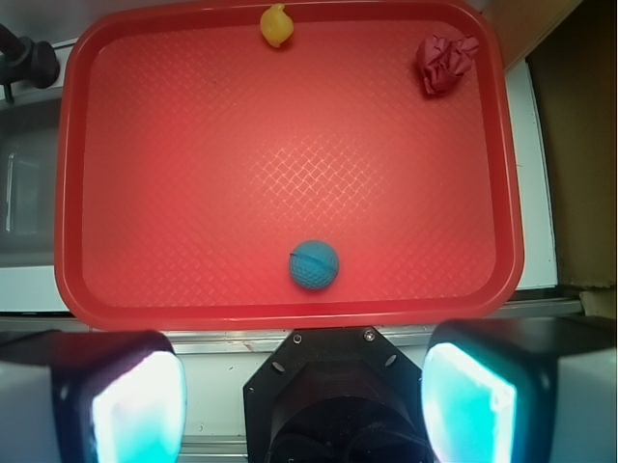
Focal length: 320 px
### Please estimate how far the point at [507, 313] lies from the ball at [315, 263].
0.190 metres

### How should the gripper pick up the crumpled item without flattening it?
Grip it lightly and slowly

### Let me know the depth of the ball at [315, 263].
0.271 metres

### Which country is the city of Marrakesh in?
Morocco

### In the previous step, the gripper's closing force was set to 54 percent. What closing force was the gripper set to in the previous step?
The gripper's closing force was set to 54 percent.

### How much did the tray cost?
I can't tell the tray's price from the photo.

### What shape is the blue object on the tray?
Round, like a ball

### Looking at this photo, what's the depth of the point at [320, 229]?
0.295 metres

